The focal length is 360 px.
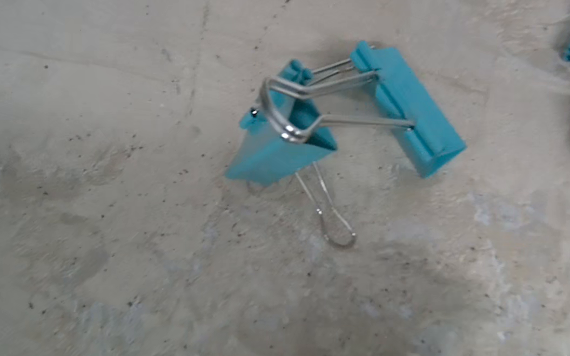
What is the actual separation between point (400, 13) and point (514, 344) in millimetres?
137

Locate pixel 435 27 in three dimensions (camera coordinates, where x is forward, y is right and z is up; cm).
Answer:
(16.0, 6.8, 6.4)

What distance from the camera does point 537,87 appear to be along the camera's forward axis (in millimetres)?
142

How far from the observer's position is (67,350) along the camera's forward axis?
147 mm

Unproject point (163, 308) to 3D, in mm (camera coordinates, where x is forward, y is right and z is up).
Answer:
(145, -46, -48)

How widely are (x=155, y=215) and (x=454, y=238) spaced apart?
0.393ft

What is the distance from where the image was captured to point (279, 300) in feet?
0.45

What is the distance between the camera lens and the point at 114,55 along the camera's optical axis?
187 mm

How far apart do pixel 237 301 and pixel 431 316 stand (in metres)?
0.07

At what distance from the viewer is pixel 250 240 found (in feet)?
0.48

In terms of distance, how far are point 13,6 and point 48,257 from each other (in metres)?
0.13

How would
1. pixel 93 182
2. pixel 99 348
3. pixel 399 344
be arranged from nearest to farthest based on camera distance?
pixel 399 344
pixel 99 348
pixel 93 182

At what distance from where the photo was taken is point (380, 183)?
0.14 meters

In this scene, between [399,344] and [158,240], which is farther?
[158,240]

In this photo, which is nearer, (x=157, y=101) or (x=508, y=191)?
(x=508, y=191)

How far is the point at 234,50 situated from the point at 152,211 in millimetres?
78

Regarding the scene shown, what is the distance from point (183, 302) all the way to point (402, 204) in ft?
0.30

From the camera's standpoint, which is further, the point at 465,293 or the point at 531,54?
the point at 531,54

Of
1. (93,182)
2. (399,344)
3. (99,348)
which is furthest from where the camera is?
(93,182)

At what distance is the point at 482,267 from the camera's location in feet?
0.41

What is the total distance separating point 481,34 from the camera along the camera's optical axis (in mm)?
154

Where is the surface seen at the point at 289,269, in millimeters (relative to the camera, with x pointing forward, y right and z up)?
(139, 2, -33)

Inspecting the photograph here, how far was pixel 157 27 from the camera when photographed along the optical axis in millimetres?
188
